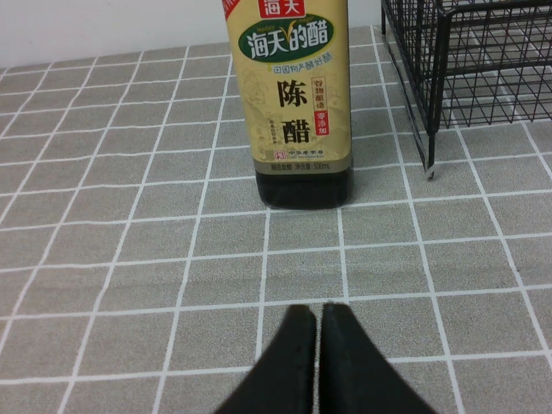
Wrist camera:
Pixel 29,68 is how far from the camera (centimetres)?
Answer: 56.2 centimetres
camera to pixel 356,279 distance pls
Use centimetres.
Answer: 30.1 centimetres
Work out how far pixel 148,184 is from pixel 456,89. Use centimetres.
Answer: 26.3 centimetres
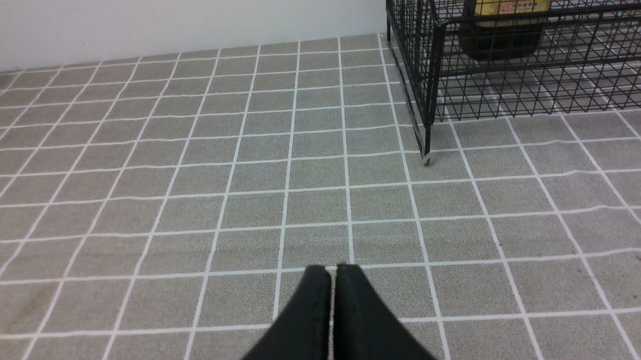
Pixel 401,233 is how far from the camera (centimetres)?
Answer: 31.5 centimetres
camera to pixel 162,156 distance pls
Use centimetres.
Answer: 40.3 centimetres
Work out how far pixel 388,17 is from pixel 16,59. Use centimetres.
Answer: 45.0 centimetres
